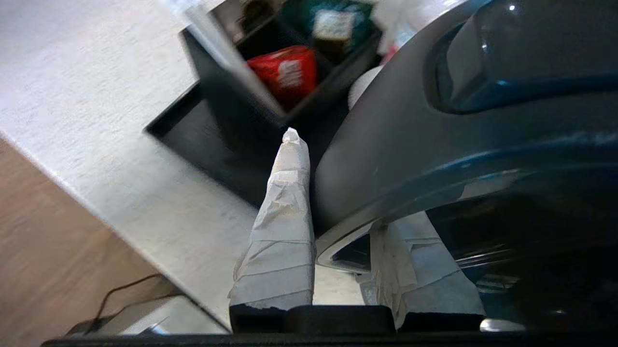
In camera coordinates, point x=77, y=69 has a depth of 34.8 cm.
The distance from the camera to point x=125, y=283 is 101.8 cm.
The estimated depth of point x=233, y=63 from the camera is 26.0 cm.
